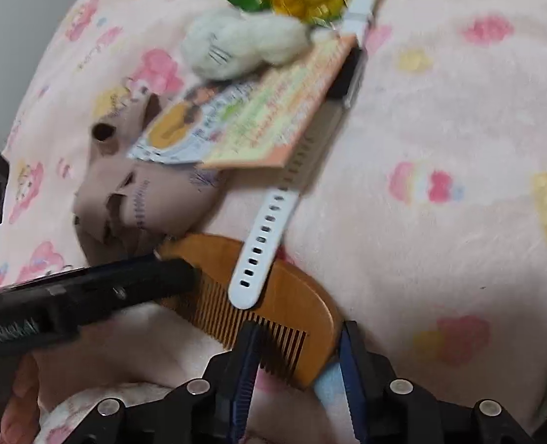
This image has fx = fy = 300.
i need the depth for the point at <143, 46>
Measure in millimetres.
231
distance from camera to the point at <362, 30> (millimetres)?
151
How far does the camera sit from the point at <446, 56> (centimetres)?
12.2
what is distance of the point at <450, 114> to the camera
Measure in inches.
4.5
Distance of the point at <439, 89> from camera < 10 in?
Yes
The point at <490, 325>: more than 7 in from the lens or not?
No
